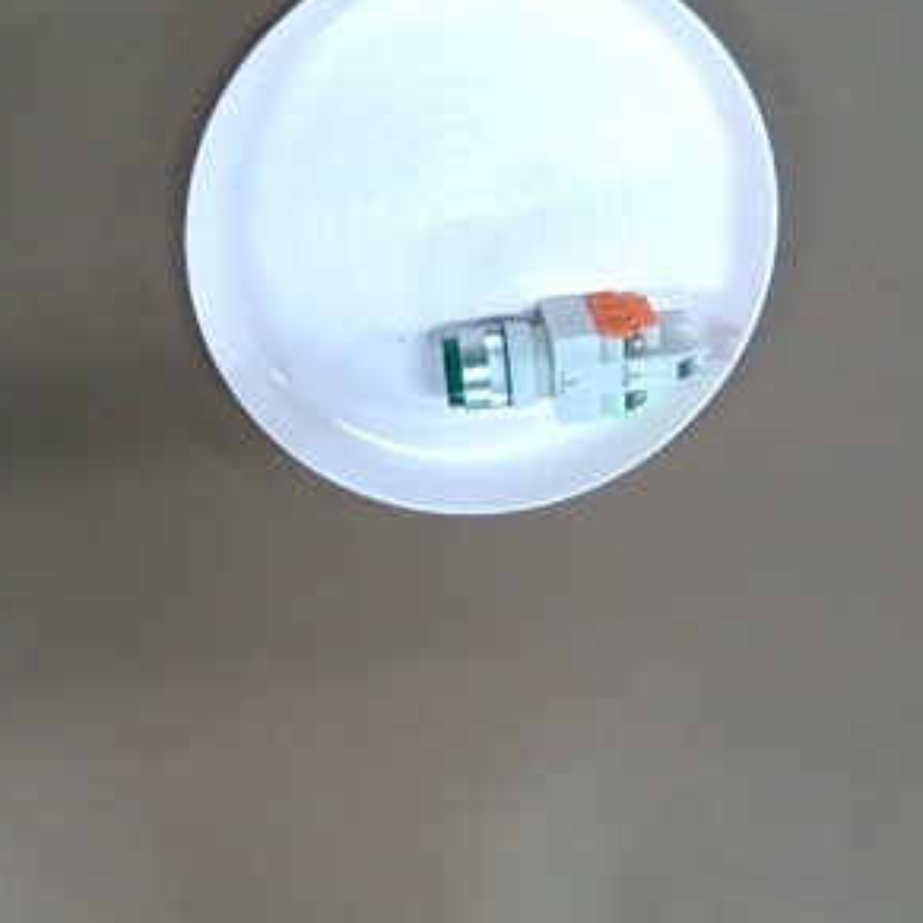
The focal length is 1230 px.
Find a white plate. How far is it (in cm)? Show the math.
Pixel: (490, 125)
Edges: (188, 225), (775, 225)
Apparent size = 775 - 188 = 587 px
True size: about 18.5 cm
Distance from the camera = focal length * true size / apparent size = 1230 * 18.5 / 587 = 38.8 cm
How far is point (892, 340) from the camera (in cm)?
41.6
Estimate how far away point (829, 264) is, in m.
0.403
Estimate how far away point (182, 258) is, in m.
0.401
